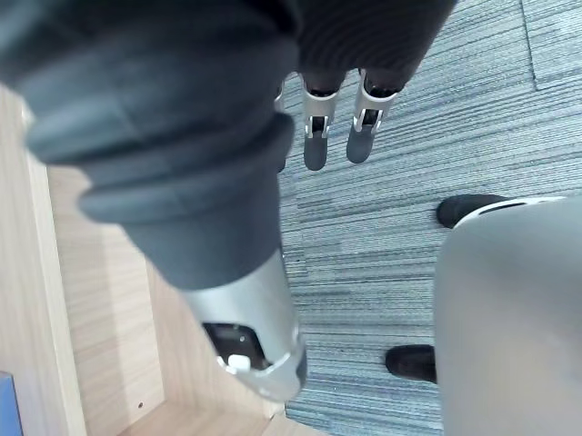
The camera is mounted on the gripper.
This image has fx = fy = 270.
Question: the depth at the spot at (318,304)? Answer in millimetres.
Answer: The spot at (318,304) sits 652 mm from the camera.

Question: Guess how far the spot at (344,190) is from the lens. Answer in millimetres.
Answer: From the lens, the spot at (344,190) is about 608 mm away.

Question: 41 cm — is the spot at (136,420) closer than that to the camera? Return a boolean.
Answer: False

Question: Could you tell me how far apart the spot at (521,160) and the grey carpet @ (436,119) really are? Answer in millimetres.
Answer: The segment joining the spot at (521,160) and the grey carpet @ (436,119) has a length of 157 mm.

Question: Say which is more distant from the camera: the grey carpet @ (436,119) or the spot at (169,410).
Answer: Between the grey carpet @ (436,119) and the spot at (169,410), the one lying at greater depth is the spot at (169,410).

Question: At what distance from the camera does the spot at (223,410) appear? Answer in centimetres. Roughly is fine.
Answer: From the viewpoint of this photo, the spot at (223,410) is 69 cm away.

